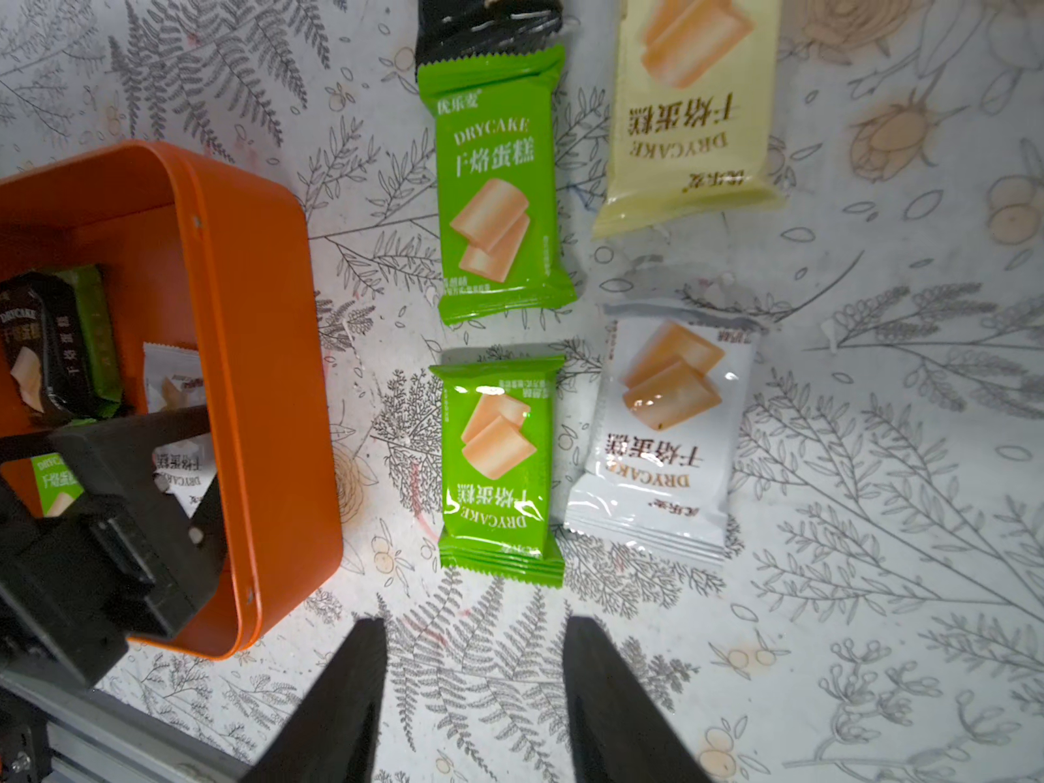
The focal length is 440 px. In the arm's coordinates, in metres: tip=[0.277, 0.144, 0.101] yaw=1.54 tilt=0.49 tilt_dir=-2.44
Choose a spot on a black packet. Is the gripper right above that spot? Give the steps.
Black packet: pixel (464, 28)
Spot straight below the gripper: (541, 518)
Error right in the picture ≈ -0.029 m
Error up in the picture ≈ 0.159 m
Picture right, in the arm's axes = (cos(yaw), sin(yaw)) = (cos(1.54), sin(1.54)) = (0.031, 1.000)
Picture up, in the arm's axes = (-sin(yaw), cos(yaw)) = (-1.000, 0.031)
Move = error right × picture right + error up × picture up = -0.029 × (0.031, 1.000) + 0.159 × (-1.000, 0.031) = (-0.160, -0.024) m
Goal = tip + move = (0.277, 0.144) + (-0.160, -0.024) = (0.117, 0.120) m
Distance to move = √((-0.160)² + (-0.024)²) = 0.162 m
Lined up (within 0.02 m)? 0.162 ≥ 0.02, so no
